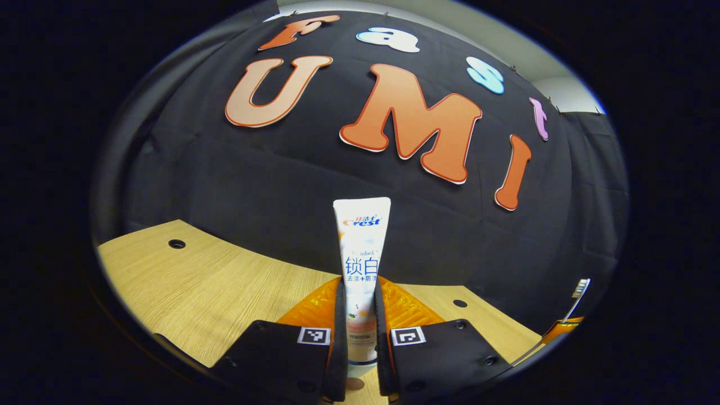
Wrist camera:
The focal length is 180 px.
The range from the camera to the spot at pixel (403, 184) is 18 in.
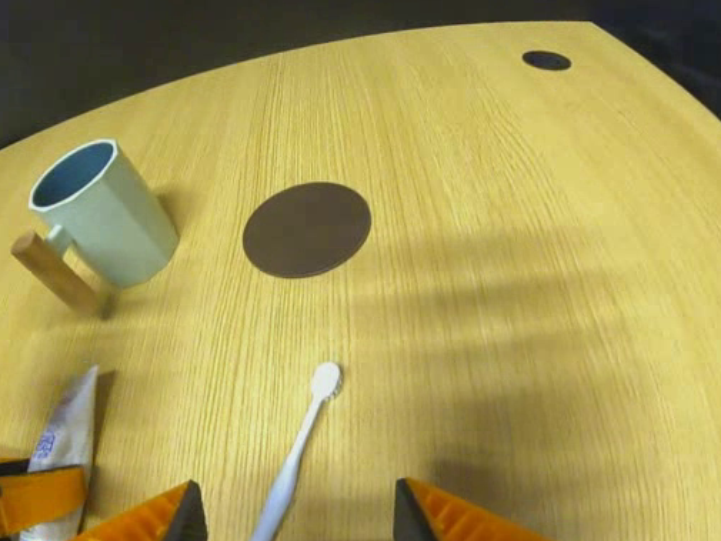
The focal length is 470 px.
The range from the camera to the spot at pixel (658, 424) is 7 in.
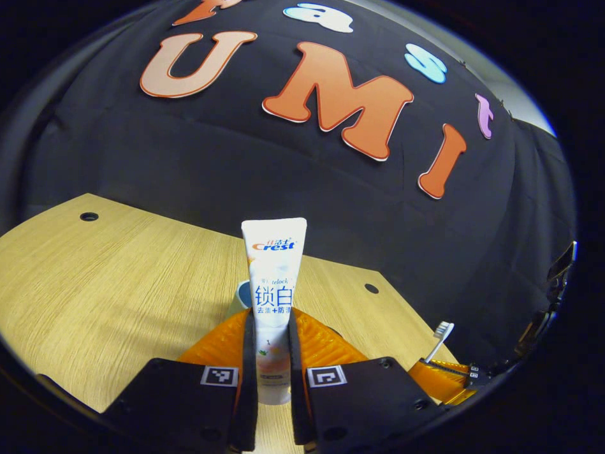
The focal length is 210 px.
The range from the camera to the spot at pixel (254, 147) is 18 in.
